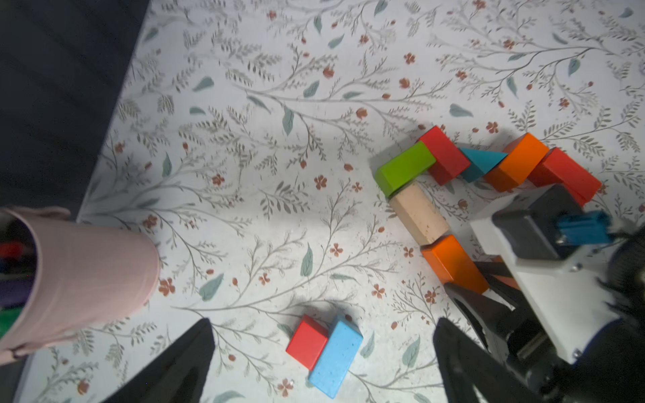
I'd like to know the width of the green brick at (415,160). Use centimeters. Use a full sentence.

The real-world width of the green brick at (415,160) is close to 3.0cm.

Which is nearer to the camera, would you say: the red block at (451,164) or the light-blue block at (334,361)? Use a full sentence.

Out of the red block at (451,164) and the light-blue block at (334,361), closest to the camera is the light-blue block.

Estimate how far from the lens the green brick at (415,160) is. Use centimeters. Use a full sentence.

Along the camera's viewing axis, the green brick at (415,160) is 25.4cm out.

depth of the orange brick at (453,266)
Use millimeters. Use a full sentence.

From where the picture was taken, the orange brick at (453,266) is about 229mm away.

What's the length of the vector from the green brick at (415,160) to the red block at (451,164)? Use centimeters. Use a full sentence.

The distance from the green brick at (415,160) to the red block at (451,164) is 4.1cm.

